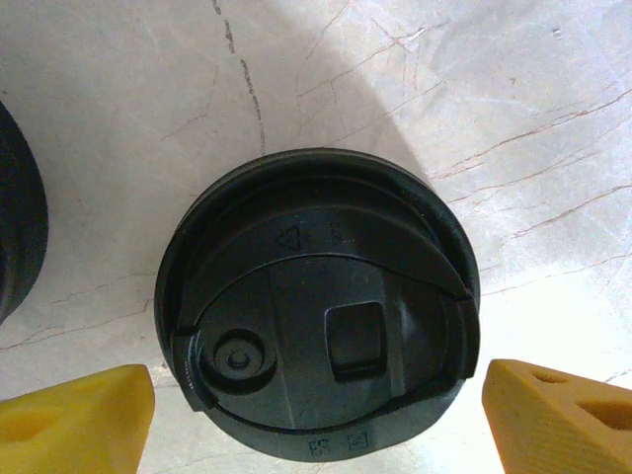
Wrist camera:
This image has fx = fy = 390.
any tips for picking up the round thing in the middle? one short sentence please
grip it gently by its sides and keep it level in case there's liquid inside.
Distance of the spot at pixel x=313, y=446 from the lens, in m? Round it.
0.10m
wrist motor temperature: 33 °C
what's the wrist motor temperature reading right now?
33 °C
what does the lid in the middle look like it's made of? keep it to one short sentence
it looks like it's made of black plastic.
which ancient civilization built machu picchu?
the inca
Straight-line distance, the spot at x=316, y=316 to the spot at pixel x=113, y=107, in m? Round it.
0.07m
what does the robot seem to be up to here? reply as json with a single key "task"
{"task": "lining up the gripper to grab the round lidded object"}
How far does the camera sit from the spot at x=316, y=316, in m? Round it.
0.09m
